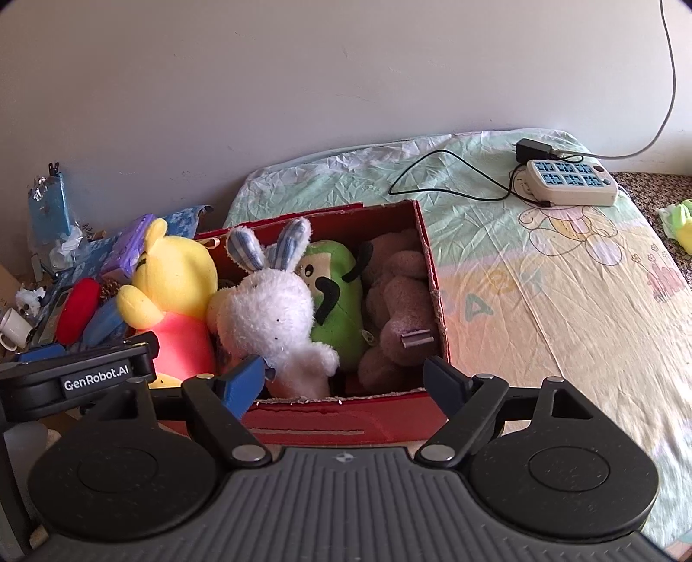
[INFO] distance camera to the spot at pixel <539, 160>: 459 millimeters.
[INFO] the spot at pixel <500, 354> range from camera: 306 millimeters.
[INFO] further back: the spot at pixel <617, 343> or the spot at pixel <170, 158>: The spot at pixel <170, 158>.
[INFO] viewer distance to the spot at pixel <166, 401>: 80 millimeters.
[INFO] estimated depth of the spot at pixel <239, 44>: 469 millimeters.
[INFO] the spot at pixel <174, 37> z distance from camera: 433 millimeters.
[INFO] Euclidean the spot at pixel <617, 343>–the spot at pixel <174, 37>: 870 millimeters.
